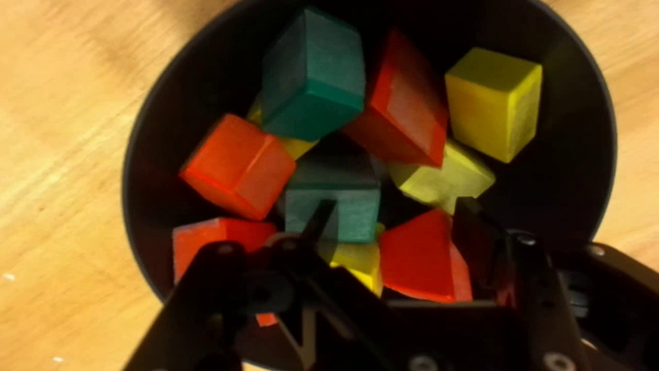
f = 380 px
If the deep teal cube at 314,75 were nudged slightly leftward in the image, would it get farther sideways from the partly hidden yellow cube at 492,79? yes
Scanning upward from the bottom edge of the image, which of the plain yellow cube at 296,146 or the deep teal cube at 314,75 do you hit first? the plain yellow cube
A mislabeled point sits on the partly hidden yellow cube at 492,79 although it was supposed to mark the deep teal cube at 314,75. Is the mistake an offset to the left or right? right
